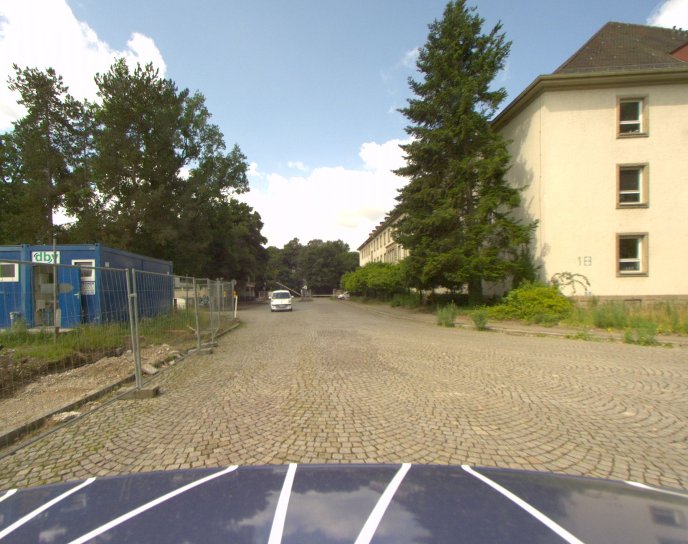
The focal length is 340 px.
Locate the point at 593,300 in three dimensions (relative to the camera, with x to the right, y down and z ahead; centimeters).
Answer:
(1024, 126, 1591)

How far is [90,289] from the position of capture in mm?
9504

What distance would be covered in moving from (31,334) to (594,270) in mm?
24148

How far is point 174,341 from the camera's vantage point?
1061cm

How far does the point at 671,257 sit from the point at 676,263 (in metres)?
0.37

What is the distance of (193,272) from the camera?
40196 mm

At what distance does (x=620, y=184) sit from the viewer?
19.8 metres

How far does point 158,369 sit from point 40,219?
1272 inches

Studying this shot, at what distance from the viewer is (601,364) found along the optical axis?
7873mm

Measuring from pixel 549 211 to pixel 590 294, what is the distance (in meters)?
4.75

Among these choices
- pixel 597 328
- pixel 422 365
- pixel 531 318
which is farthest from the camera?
pixel 531 318

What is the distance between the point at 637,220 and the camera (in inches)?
779

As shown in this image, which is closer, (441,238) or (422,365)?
(422,365)

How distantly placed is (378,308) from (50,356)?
1030 inches

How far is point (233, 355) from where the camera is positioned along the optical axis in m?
8.67

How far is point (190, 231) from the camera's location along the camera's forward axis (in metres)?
30.9

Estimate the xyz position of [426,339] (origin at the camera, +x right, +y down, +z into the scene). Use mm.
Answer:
(2552, 2238, 11436)

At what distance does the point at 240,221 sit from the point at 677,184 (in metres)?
51.0

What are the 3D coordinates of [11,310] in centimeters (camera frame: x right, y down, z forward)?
(-1060, 118, 912)

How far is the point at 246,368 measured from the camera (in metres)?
7.22

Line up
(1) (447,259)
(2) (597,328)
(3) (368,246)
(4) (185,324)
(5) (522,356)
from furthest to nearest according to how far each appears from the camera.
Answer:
(3) (368,246) → (1) (447,259) → (2) (597,328) → (4) (185,324) → (5) (522,356)

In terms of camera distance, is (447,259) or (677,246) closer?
(447,259)
